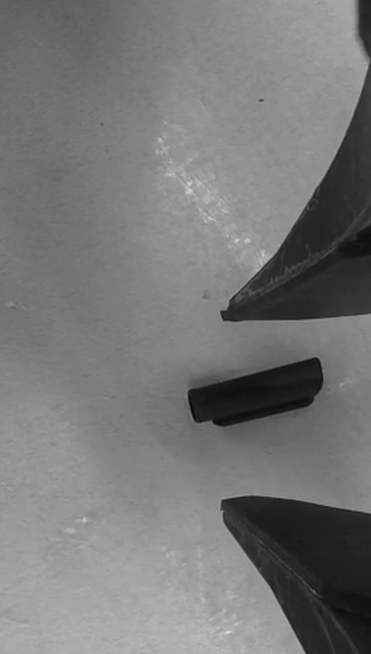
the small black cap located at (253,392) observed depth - 18.2 cm
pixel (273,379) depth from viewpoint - 18.4 cm
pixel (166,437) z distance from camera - 18.4 cm
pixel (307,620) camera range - 8.8 cm
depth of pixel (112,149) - 19.7 cm
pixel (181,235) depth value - 19.5 cm
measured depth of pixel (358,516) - 12.8 cm
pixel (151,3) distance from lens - 20.7 cm
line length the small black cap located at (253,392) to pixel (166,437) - 3.1 cm
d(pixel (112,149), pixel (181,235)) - 3.6 cm
